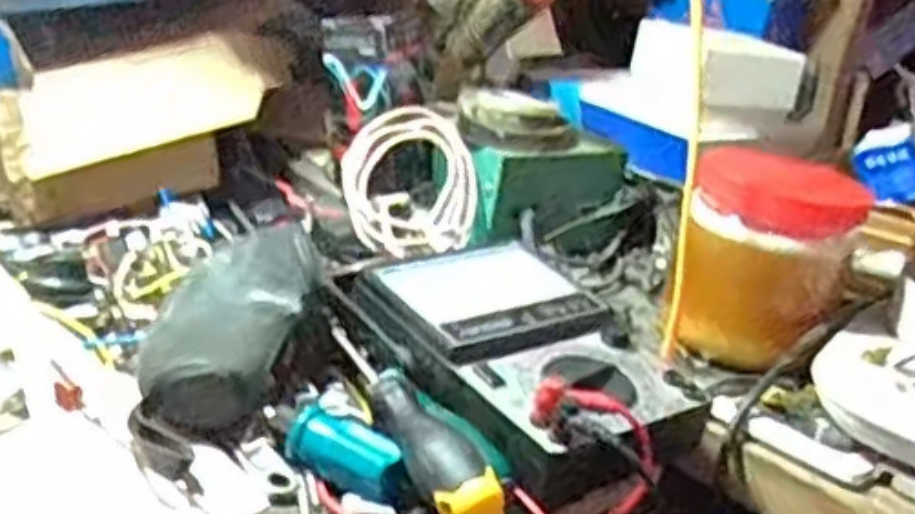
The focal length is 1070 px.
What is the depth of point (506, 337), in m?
0.524
